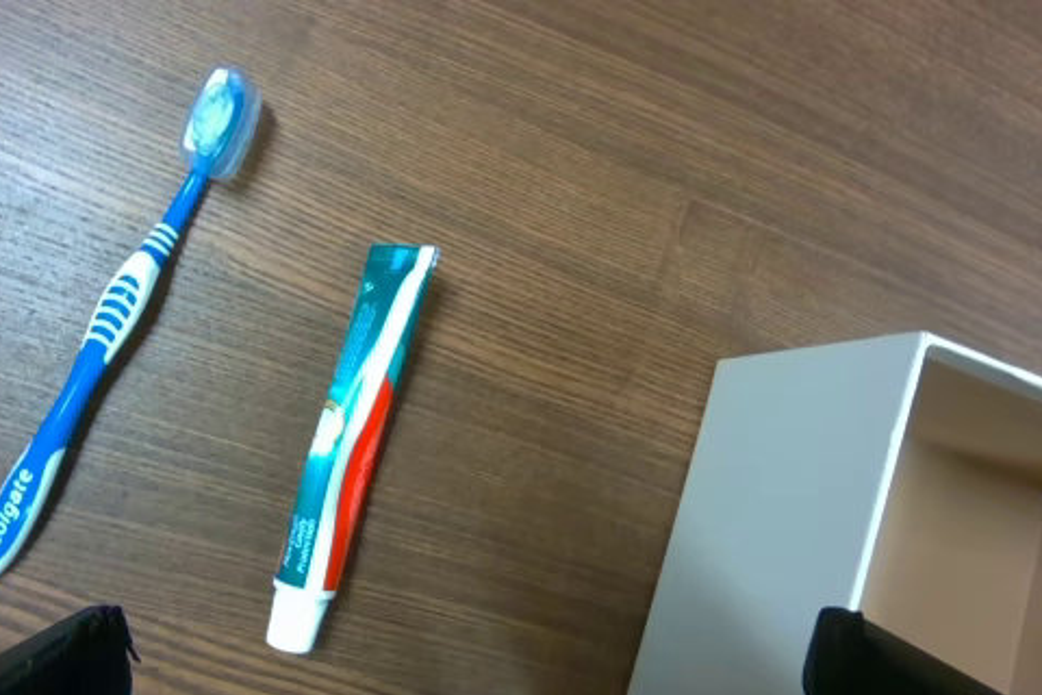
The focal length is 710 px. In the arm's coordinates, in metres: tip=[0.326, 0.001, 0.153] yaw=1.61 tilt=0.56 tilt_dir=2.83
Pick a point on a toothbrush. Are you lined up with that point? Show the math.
Toothbrush: pixel (222, 120)
Where the gripper would land: (374, 513)
Error right in the image ~ -0.054 m
Error up in the image ~ 0.130 m
Image right, in the arm's axes = (cos(yaw), sin(yaw)) = (cos(1.61), sin(1.61)) = (-0.039, 0.999)
Image up, in the arm's axes = (-sin(yaw), cos(yaw)) = (-0.999, -0.039)
Move = error right * image right + error up * image up = -0.054 * (-0.039, 0.999) + 0.130 * (-0.999, -0.039) = (-0.128, -0.059) m
Goal = tip + move = (0.326, 0.001) + (-0.128, -0.059) = (0.198, -0.058) m
Length of the move = sqrt((-0.128)**2 + (-0.059)**2) = 0.141 m
Lined up (within 0.02 m)? 0.141 >= 0.02, so no
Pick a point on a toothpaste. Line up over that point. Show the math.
Toothpaste: pixel (344, 455)
Where the gripper would land: (374, 513)
Error right in the image ~ -0.012 m
Error up in the image ~ 0.022 m
Image right, in the arm's axes = (cos(yaw), sin(yaw)) = (cos(1.61), sin(1.61)) = (-0.039, 0.999)
Image up, in the arm's axes = (-sin(yaw), cos(yaw)) = (-0.999, -0.039)
Move = error right * image right + error up * image up = -0.012 * (-0.039, 0.999) + 0.022 * (-0.999, -0.039) = (-0.022, -0.013) m
Goal = tip + move = (0.326, 0.001) + (-0.022, -0.013) = (0.304, -0.012) m
Length of the move = sqrt((-0.022)**2 + (-0.013)**2) = 0.026 m
Already lined up (within 0.02 m)? 0.026 >= 0.02, so no
